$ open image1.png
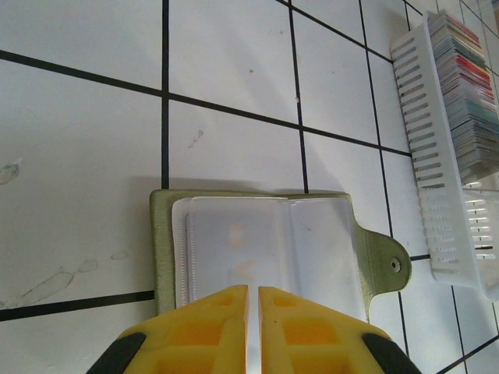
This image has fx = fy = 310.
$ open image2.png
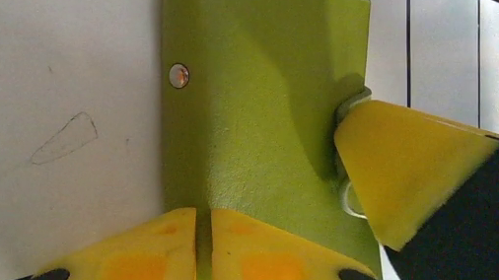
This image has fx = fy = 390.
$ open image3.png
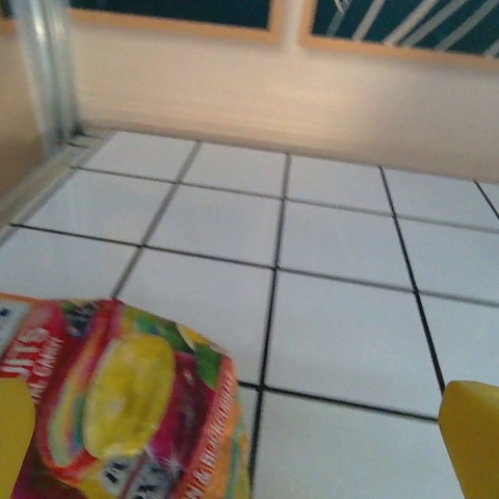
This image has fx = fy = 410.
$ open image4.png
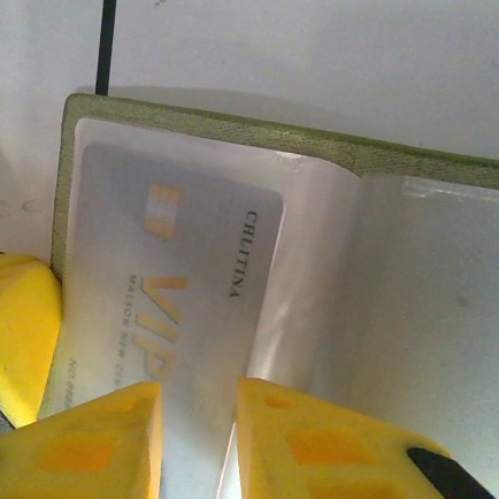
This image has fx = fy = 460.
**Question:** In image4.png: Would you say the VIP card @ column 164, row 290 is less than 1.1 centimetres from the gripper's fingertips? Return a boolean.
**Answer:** False

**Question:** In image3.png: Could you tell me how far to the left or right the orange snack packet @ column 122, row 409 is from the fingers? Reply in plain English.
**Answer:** Probably 4.2 centimetres left.

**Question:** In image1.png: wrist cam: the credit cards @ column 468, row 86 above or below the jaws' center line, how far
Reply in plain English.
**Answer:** About 3.3 centimetres up.

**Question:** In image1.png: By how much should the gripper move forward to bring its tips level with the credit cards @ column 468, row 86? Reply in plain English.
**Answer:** Estimated 21.8 centimetres.

